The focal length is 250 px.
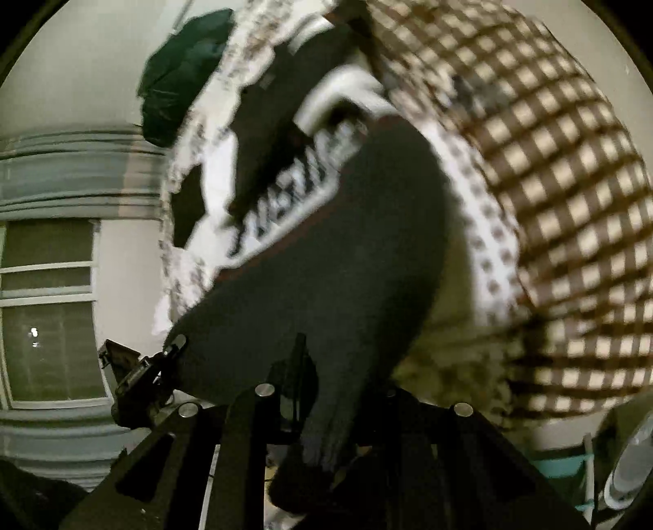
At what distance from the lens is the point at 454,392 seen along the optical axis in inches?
7.93

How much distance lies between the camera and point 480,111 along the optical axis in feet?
0.52

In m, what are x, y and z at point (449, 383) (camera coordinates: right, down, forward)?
(0.113, 0.102, 0.205)

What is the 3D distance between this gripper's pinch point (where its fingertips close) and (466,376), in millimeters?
150

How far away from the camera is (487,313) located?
0.595 ft

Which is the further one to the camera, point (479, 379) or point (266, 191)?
point (266, 191)

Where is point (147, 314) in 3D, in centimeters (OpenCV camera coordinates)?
(-135.5, 28.9, 152.8)

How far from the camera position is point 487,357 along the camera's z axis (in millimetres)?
181

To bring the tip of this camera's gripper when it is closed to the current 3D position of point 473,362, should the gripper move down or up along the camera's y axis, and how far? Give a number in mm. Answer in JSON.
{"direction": "down", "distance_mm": 40}

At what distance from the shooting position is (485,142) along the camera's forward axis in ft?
0.53

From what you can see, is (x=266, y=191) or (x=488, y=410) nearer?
(x=488, y=410)

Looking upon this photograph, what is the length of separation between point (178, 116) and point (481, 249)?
5.148 feet

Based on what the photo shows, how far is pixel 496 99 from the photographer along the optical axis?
14.2 centimetres

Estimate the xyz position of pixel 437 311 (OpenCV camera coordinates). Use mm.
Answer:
(98, 32, 214)

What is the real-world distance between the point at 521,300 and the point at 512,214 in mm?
69

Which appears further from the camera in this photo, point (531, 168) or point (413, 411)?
point (531, 168)

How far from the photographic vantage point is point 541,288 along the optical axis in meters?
0.15

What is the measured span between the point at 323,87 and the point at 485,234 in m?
0.22

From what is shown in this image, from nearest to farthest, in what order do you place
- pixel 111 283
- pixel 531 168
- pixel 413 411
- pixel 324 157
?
pixel 413 411 < pixel 531 168 < pixel 324 157 < pixel 111 283

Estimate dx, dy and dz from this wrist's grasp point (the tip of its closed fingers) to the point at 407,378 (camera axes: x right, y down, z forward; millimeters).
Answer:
(79, 69, 107)

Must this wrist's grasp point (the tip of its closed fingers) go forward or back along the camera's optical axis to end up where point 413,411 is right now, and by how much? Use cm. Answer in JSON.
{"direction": "back", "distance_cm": 5.7}

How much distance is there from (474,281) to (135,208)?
2.30 meters

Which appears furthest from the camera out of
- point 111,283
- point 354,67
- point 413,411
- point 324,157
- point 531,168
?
point 111,283

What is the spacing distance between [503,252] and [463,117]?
12.3 cm

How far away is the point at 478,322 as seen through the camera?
18.7cm

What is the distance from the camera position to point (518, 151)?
5.57 inches

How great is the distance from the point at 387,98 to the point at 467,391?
12.18 inches
